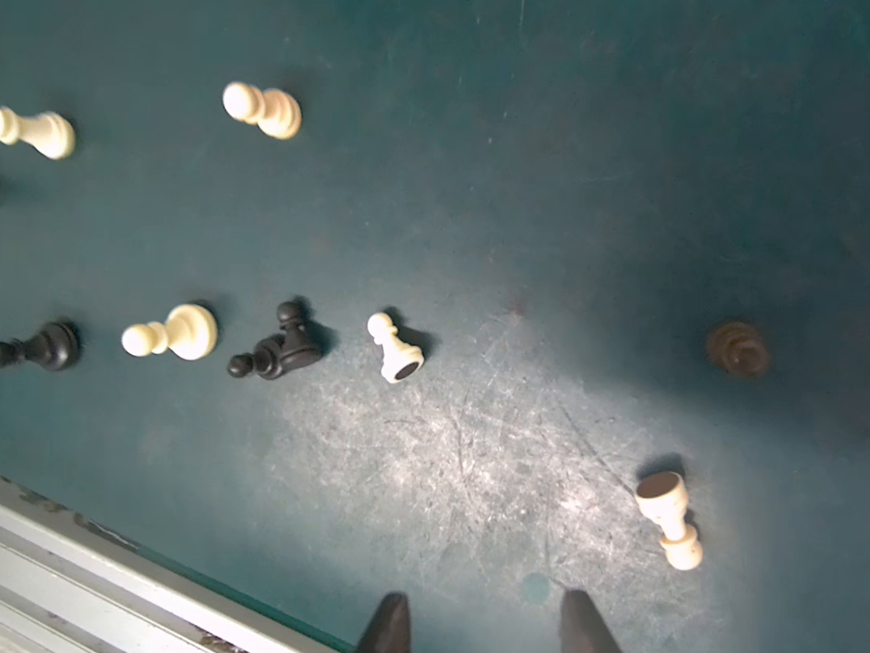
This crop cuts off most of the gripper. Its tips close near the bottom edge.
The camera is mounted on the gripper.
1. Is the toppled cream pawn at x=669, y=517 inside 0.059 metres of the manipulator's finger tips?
No
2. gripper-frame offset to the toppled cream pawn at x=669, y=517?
Right 0.064 metres, down 0.040 metres, forward 0.066 metres
